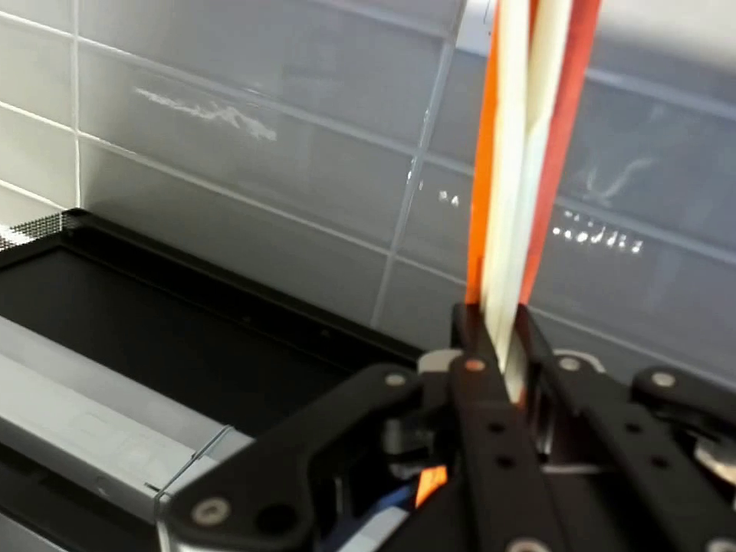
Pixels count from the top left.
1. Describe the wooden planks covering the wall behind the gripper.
The wall is covered in glossy grey tiles, not wooden planks.
2. Which is farther away in this picture, the spot at 233,98 or the spot at 722,185?
spot at 233,98
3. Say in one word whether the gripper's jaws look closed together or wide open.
Closed
4. Estimate the distance between the camera and the spot at 512,153. Report lengths in cm. Leave out the unit.
14.6
5. The spot at 642,435 — depth, in cm? Leave out the unit.
9.3
6. Is the spot at 303,80 nearer the camera than the spot at 652,498, or is it the reverse?
spot at 652,498
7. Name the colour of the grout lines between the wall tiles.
White or light grey
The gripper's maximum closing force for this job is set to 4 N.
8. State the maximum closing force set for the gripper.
The maximum closing force is set to 4 N.
